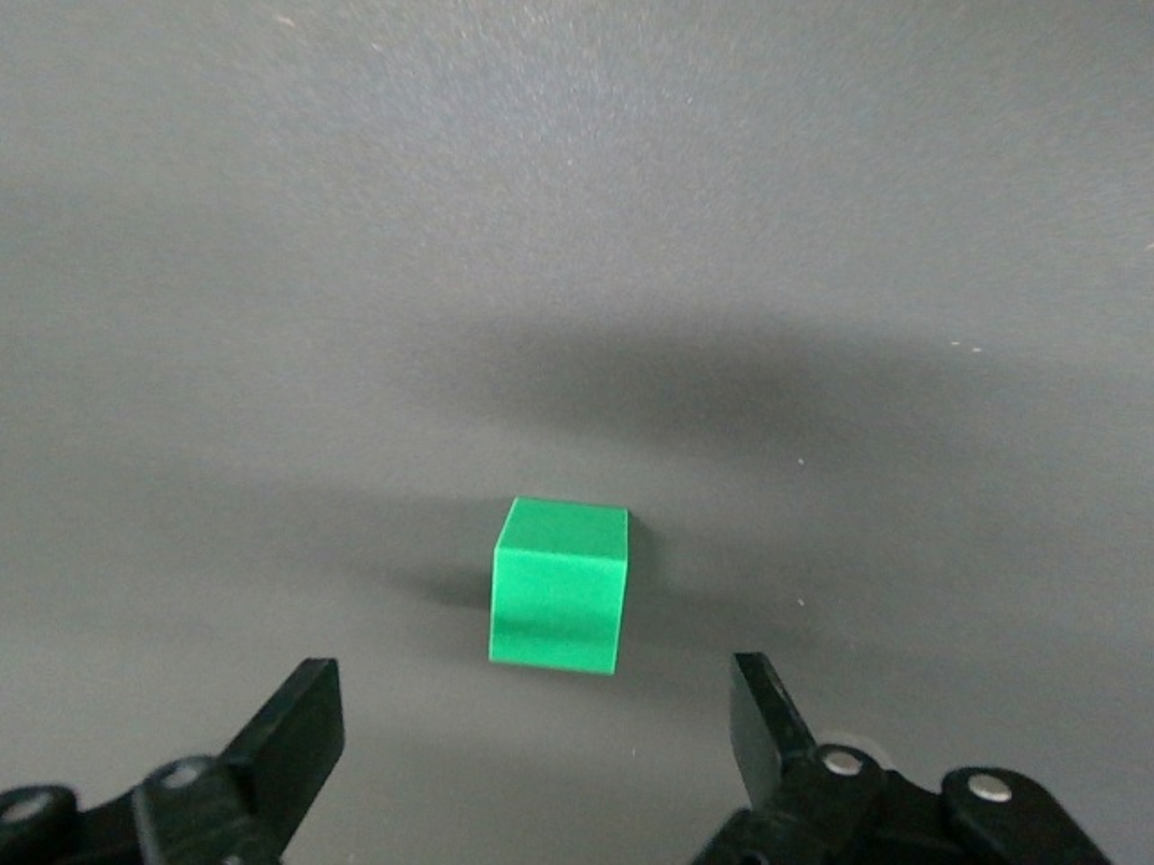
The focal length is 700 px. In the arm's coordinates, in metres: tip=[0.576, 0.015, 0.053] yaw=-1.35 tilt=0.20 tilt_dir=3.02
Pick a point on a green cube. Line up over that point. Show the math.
Green cube: at (563, 554)
Spot straight below the gripper: (550, 647)
Offset right in the image: about 0.005 m
Offset up in the image: about 0.027 m
Image right, in the arm's axes = (cos(yaw), sin(yaw)) = (cos(-1.35), sin(-1.35)) = (0.219, -0.976)
Image up, in the arm's axes = (-sin(yaw), cos(yaw)) = (0.976, 0.219)
Move = offset right * image right + offset up * image up = 0.005 * (0.219, -0.976) + 0.027 * (0.976, 0.219) = (0.027, 0.001) m
New position = tip + move = (0.576, 0.015) + (0.027, 0.001) = (0.603, 0.016) m
Length of the move = sqrt(0.027^2 + 0.001^2) = 0.027 m
Lined up before the move (within 0.02 m)? 0.027 >= 0.02, so no
